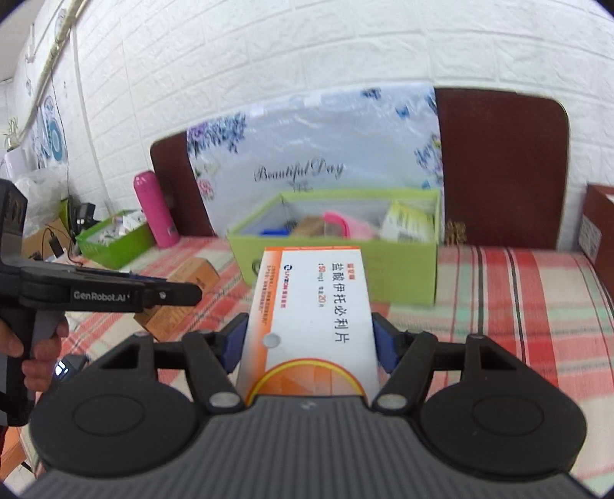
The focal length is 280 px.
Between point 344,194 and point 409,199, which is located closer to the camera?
point 409,199

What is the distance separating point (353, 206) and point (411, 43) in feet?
0.926

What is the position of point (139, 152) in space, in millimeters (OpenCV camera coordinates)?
(-467, -265, 664)

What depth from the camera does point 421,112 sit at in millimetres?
348

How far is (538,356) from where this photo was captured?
0.207 metres

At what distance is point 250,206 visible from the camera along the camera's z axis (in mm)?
558

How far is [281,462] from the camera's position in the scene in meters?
0.039

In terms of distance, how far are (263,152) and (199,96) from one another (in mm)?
206

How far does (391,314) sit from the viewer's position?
12.62 inches

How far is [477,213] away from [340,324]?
1.196 feet

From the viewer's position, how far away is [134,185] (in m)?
0.583

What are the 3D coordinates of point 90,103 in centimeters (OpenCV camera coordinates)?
(-73.4, -48.9, 66.3)

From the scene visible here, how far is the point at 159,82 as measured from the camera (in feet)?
1.716

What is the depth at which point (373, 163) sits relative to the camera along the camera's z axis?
0.416 meters

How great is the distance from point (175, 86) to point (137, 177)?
232 mm

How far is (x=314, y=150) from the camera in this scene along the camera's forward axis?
446 millimetres

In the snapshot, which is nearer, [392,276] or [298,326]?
[298,326]

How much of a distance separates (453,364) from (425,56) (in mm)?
417

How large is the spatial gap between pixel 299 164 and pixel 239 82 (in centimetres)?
20.2

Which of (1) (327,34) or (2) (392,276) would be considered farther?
(1) (327,34)

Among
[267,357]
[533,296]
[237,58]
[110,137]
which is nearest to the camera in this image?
[267,357]

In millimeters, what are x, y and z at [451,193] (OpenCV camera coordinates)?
(218, -82, 386)

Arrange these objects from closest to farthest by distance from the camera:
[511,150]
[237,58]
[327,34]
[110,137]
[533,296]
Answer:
[533,296] → [511,150] → [327,34] → [237,58] → [110,137]
